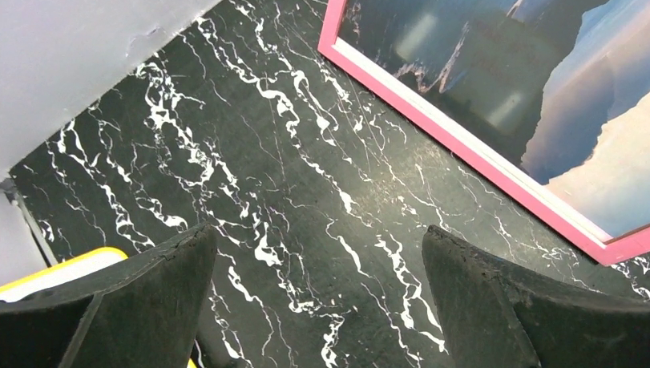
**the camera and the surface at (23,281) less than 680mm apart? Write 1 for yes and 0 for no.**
1

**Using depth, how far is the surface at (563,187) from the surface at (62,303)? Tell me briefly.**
Close to 434mm.

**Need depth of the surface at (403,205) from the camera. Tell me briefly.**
It's 435mm away.

